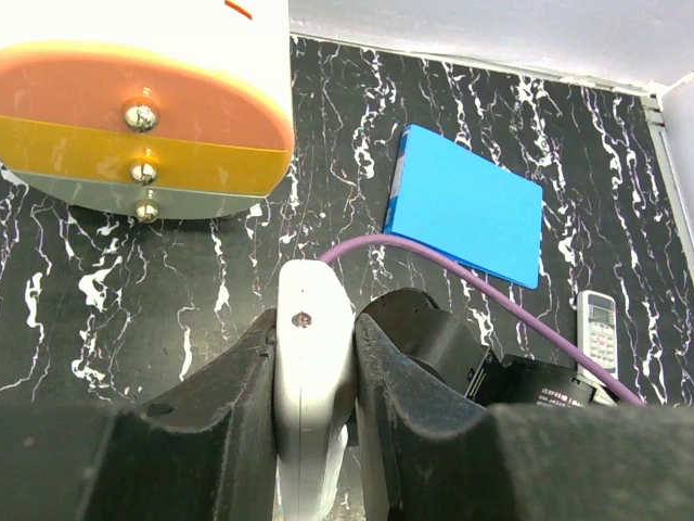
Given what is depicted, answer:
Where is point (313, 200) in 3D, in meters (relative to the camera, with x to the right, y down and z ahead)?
(-0.040, -0.072, 0.562)

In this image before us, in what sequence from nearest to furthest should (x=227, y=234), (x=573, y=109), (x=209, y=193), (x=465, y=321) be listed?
(x=209, y=193)
(x=227, y=234)
(x=465, y=321)
(x=573, y=109)

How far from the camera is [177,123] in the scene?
1.052 ft

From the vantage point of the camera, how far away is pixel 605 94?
808mm

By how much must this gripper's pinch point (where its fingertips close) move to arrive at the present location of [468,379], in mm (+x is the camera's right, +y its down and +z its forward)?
(84, 54, 141)

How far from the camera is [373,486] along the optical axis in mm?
84

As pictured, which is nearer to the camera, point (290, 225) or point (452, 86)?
point (290, 225)

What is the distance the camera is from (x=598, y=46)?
751 millimetres

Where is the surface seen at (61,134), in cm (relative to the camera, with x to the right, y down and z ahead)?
(-20.2, -8.9, 32.1)

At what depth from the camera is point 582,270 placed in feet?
2.21

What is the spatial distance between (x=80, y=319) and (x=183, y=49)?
291 millimetres

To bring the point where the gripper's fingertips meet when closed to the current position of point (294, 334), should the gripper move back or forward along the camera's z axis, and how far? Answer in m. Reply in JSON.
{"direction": "back", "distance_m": 0.036}

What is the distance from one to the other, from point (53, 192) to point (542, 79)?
0.72 meters

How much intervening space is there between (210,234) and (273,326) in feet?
1.32

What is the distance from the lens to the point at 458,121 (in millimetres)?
677

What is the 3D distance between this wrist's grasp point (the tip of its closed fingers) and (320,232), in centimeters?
40.6

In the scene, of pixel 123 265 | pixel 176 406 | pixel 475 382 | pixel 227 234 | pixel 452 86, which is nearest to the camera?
pixel 176 406

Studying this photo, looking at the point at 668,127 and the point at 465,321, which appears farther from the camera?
the point at 668,127

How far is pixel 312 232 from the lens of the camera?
21.57 inches

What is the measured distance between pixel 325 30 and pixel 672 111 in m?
0.66

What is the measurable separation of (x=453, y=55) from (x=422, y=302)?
1.799 ft

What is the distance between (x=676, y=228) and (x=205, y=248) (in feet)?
2.40

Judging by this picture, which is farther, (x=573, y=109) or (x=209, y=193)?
(x=573, y=109)

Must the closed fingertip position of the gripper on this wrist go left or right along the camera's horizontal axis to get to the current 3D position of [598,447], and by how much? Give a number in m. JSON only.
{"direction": "right", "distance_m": 0.027}

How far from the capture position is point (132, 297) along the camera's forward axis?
45.9cm

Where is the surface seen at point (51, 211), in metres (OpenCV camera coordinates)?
(-0.298, -0.050, 0.456)

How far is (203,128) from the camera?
13.01 inches
